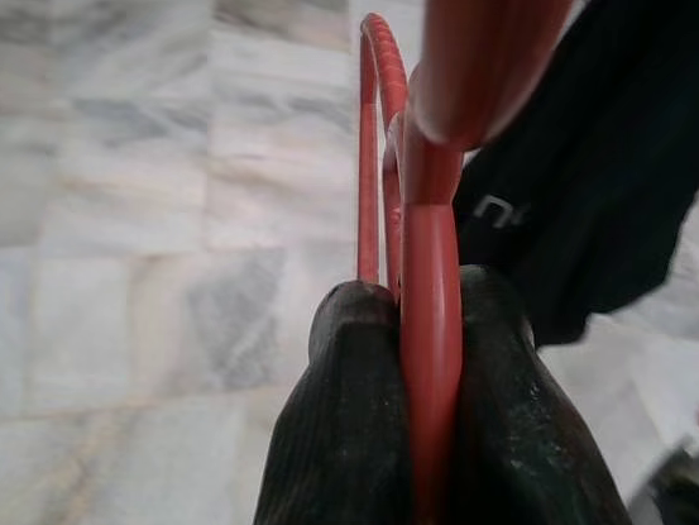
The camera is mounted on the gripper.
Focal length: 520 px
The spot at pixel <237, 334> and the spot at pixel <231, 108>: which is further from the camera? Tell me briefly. The farther one is the spot at pixel <231, 108>.
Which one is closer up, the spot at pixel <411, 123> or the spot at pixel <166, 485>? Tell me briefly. The closer one is the spot at pixel <411, 123>.
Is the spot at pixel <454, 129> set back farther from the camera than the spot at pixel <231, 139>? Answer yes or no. No
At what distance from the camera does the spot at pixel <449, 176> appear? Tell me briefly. Its depth is about 6.9 cm.
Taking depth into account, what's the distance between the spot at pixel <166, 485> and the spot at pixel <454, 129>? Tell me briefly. I'd say 75.7 cm.
